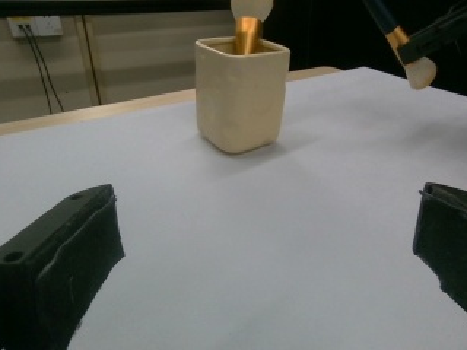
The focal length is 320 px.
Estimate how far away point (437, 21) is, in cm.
35.8
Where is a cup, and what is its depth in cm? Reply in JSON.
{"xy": [241, 92], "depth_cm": 30.9}
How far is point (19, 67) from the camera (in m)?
1.209
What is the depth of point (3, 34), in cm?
114.0
